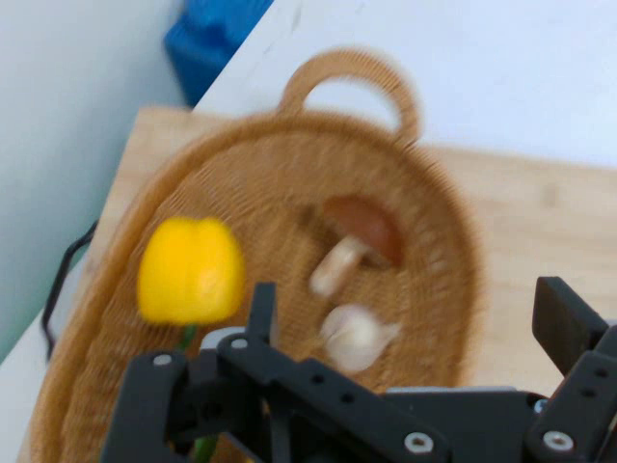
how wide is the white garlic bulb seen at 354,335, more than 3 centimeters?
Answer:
yes
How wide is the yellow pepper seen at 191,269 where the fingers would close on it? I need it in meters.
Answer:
About 0.078 meters.
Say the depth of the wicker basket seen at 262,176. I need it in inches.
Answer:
I'd estimate 19.2 inches.
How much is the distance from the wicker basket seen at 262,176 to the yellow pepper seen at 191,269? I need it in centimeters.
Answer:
Somewhere around 11.9 centimeters.
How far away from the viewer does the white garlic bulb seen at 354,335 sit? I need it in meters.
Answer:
About 0.410 meters from the camera.
